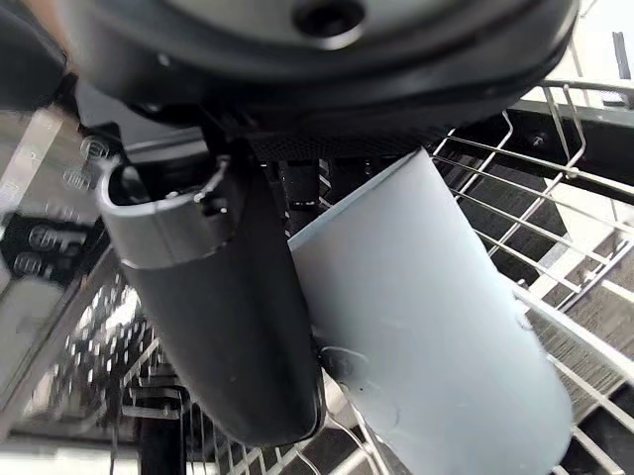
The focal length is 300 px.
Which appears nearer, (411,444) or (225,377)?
(225,377)

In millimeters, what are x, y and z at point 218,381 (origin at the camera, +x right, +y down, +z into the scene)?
(-23, 32, 71)

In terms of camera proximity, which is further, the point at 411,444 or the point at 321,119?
the point at 411,444

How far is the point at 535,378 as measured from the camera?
0.312 ft

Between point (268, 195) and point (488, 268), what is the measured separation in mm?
71

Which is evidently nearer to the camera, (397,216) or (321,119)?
(321,119)

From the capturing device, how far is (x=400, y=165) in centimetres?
7.7

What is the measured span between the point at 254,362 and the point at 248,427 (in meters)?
0.024

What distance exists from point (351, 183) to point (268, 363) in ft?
0.262

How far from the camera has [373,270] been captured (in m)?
0.079

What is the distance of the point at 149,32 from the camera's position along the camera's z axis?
41 mm

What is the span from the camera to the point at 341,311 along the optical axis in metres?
0.083

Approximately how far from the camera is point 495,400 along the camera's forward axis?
91mm

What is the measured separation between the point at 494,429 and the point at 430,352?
39 millimetres

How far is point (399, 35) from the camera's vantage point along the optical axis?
41mm

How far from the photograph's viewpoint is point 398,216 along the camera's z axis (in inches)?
3.06

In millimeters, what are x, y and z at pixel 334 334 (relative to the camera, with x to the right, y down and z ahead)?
(6, 26, 87)

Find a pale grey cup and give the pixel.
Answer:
[437,316]
